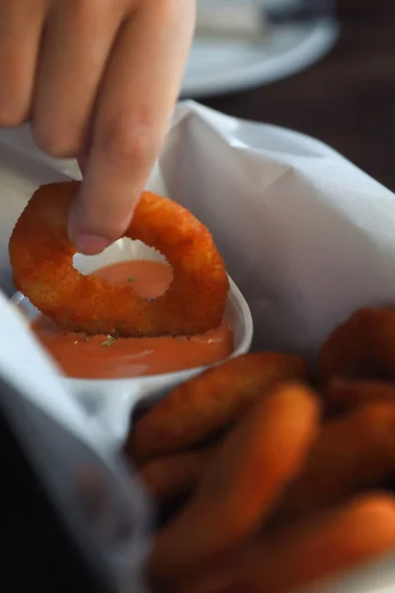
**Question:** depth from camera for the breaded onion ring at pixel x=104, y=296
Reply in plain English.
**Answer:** The breaded onion ring at pixel x=104, y=296 appears at a camera distance of 12.4 inches.

